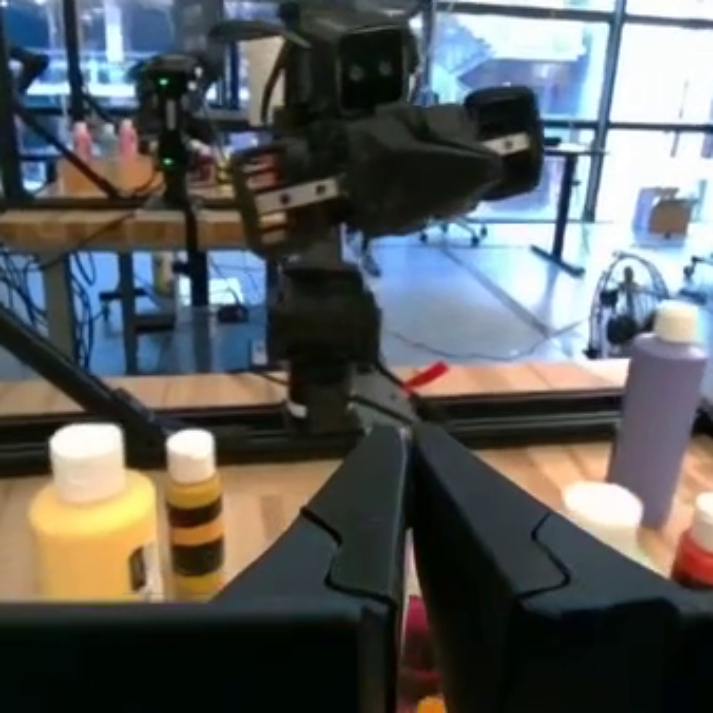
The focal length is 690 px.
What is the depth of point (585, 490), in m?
0.250
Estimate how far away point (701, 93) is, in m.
4.671
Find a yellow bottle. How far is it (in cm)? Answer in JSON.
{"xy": [93, 509], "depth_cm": 26.7}
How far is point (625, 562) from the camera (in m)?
0.065
